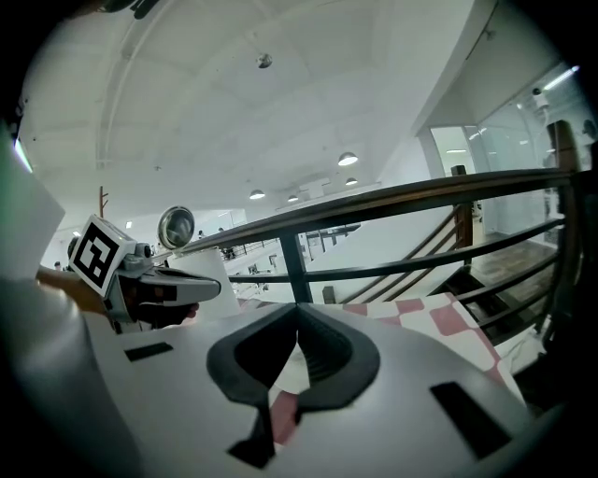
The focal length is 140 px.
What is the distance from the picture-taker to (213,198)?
4253 mm

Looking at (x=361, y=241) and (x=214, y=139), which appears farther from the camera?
(x=214, y=139)

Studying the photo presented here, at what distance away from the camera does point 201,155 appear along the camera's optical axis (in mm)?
3123

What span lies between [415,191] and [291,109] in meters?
3.545

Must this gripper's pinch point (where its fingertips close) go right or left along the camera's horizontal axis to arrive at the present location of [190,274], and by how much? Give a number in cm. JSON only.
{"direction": "left", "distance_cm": 16.0}

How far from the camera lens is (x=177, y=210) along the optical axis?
12.38 inches

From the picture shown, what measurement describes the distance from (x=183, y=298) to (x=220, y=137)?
413.2cm

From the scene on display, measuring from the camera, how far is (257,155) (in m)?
3.926

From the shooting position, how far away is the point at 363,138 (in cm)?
361.9

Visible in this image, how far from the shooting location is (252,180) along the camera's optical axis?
5330 millimetres

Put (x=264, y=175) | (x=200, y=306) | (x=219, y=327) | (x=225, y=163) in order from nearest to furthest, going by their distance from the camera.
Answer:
(x=219, y=327) < (x=200, y=306) < (x=225, y=163) < (x=264, y=175)

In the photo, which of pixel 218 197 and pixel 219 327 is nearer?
pixel 219 327

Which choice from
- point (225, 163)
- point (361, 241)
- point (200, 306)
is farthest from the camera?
point (225, 163)

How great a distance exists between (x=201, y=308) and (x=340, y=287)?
1997 millimetres

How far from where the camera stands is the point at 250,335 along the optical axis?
6.0cm

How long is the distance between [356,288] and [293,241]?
5.939 ft

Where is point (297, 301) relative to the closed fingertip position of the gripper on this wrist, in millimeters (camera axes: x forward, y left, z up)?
(403, 4, -195)

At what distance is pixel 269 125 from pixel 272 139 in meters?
0.502

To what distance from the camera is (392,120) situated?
214.8 centimetres

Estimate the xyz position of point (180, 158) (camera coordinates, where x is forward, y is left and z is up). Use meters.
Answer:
(2.849, 3.249, 2.123)

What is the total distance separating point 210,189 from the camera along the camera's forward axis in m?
4.126

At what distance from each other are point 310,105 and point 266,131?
1.257 meters

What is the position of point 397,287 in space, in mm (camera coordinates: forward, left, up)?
(1617, -1307, -686)

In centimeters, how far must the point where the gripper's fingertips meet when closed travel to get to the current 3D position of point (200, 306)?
32.0

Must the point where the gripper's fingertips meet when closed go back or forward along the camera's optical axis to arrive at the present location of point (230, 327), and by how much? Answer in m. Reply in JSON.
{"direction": "back", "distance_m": 0.043}

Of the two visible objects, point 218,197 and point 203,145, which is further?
point 218,197

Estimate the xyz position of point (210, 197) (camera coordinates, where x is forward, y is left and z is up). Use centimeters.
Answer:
(414.5, 298.4, 129.3)
